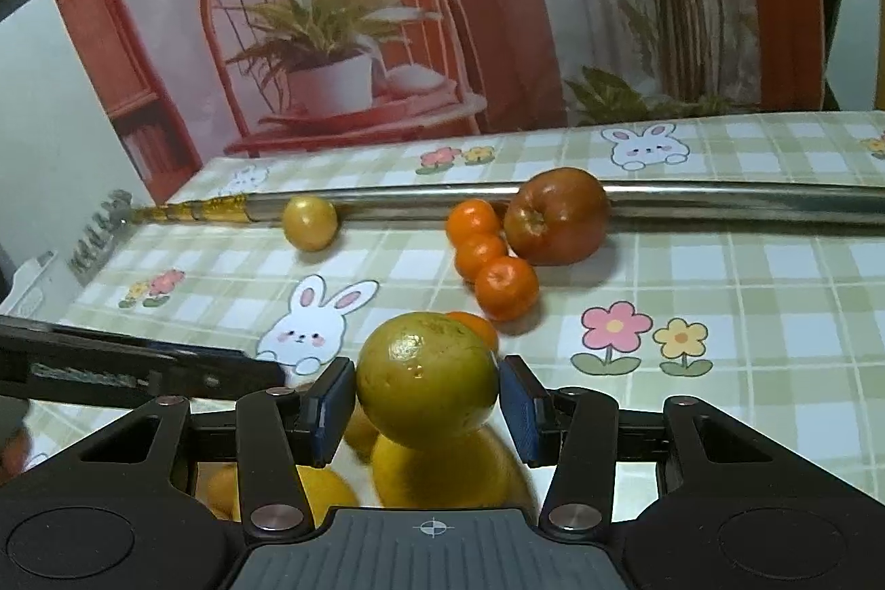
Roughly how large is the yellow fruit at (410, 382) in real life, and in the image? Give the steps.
Real size: about 4.0 cm
Edge pixels: (360, 401), (491, 353)
Size in pixels = sqrt((491 - 360)^2 + (401 - 353)^2) = 140 px
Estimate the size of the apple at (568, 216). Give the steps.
Real size: about 6.5 cm
Edge pixels: (505, 216), (608, 216)
Size in pixels = 608 - 505 = 103 px
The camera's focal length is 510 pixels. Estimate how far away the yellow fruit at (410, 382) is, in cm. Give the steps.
Depth = focal length * real size / size in pixels = 510 * 4.0 / 140 = 14.6 cm
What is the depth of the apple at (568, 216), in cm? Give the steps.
Depth = focal length * real size / size in pixels = 510 * 6.5 / 103 = 32.2 cm
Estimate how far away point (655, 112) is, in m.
0.64
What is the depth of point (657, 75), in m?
0.61
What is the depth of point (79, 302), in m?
0.49
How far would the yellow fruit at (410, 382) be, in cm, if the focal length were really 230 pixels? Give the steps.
Depth = focal length * real size / size in pixels = 230 * 4.0 / 140 = 6.6 cm
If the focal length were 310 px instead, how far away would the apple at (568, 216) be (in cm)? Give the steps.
Depth = focal length * real size / size in pixels = 310 * 6.5 / 103 = 19.6 cm
